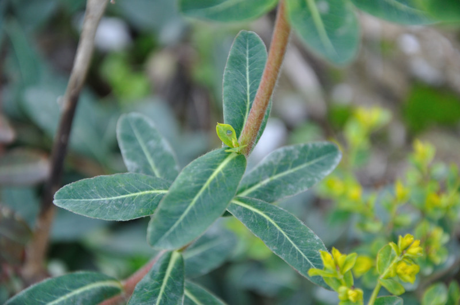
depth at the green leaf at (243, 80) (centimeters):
22.9
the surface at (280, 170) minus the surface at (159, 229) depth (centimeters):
5.3
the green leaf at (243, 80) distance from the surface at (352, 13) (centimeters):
5.1
